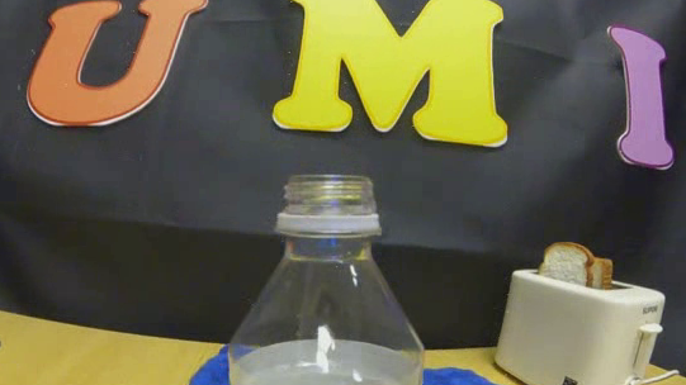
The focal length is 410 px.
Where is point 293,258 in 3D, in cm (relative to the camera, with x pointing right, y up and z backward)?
(-1.3, -2.0, -10.6)

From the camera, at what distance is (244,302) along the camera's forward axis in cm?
47.9

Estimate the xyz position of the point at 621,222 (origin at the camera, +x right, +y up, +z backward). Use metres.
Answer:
(0.459, -0.039, -0.552)

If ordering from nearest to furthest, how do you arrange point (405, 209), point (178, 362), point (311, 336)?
point (311, 336) < point (178, 362) < point (405, 209)

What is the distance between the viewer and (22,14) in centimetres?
50.2

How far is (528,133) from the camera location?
54.5 cm

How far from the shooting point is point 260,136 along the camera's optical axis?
50.3 centimetres

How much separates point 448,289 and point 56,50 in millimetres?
733

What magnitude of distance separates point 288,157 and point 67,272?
0.359 m

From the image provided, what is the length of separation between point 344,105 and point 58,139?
409mm

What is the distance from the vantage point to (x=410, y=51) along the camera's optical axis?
539 millimetres

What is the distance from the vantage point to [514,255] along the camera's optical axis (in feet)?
1.713

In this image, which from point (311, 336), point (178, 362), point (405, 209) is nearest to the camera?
point (311, 336)

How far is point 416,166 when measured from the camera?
1.705 ft

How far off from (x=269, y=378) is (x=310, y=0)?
0.585 meters

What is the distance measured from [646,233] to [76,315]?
0.910 metres

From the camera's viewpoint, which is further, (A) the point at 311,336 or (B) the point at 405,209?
(B) the point at 405,209

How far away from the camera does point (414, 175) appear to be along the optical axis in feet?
1.697

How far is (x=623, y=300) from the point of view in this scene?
0.316m

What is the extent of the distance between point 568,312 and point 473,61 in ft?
1.332

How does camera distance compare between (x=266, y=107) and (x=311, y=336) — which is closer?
(x=311, y=336)

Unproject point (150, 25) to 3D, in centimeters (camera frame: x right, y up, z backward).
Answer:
(-28.6, 30.1, -52.6)

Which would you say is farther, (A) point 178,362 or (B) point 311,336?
(A) point 178,362
